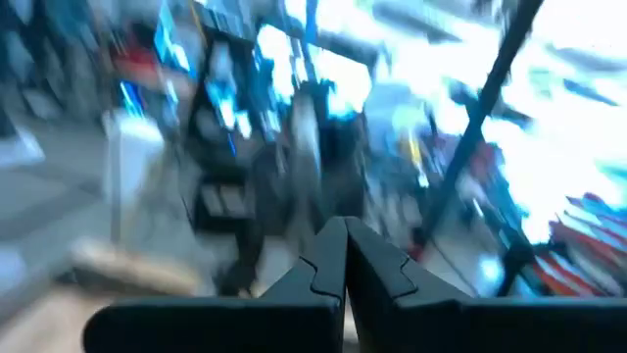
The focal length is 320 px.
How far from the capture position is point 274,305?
35 millimetres

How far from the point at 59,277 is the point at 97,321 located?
2.731ft

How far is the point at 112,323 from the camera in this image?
0.115 ft

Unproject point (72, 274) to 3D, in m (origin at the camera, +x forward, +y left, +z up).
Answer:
(0.683, 0.532, -0.205)

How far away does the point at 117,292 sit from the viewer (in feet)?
2.222

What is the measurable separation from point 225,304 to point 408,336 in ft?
0.109

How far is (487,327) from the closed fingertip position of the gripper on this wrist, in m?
0.075

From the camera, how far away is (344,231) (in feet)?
0.304

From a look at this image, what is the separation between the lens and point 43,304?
1.950 ft

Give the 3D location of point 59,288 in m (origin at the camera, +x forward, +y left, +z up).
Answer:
(0.638, 0.522, -0.222)

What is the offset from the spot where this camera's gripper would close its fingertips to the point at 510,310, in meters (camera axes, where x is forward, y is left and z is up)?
(-0.075, -0.011, 0.005)

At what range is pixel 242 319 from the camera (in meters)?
0.035

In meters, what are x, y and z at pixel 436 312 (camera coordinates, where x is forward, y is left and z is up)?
(0.044, -0.017, -0.019)

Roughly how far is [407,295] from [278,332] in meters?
0.031

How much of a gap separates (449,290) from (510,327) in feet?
0.084

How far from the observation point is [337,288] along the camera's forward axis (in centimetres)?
6.2

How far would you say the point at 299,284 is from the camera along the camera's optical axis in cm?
6.2

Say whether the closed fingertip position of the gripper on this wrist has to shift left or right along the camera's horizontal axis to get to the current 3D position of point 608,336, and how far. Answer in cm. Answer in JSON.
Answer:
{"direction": "right", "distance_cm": 2.3}

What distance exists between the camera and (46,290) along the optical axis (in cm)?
62.3

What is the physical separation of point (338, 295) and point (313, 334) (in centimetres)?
2.5

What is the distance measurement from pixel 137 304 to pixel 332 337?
22 millimetres
